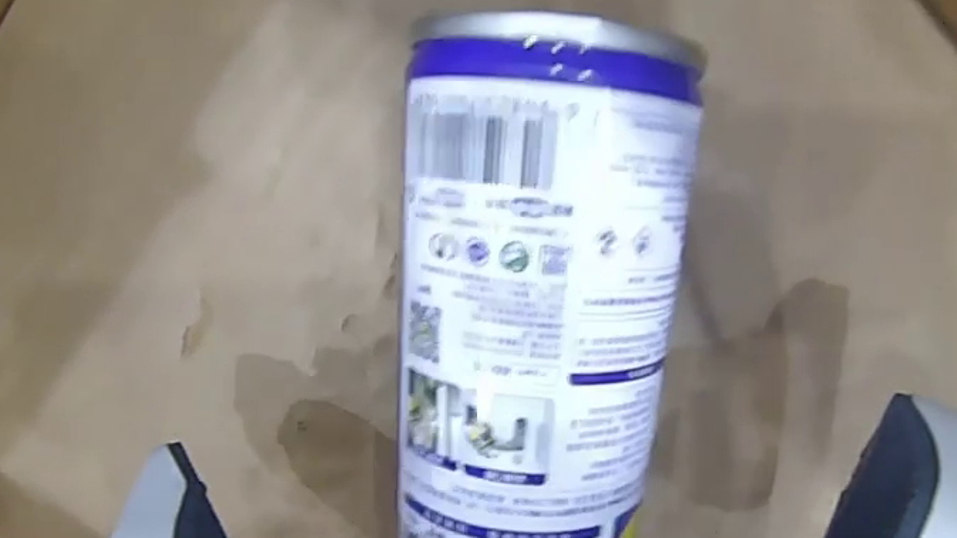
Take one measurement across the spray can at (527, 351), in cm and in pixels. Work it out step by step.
Real size ~ 4.0 cm
Edge pixels: (401, 345), (665, 359)
Size in pixels = sqrt((665 - 401)**2 + (359 - 345)**2) = 264 px
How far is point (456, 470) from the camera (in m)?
0.104
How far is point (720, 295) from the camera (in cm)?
14.2
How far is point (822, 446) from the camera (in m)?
0.152
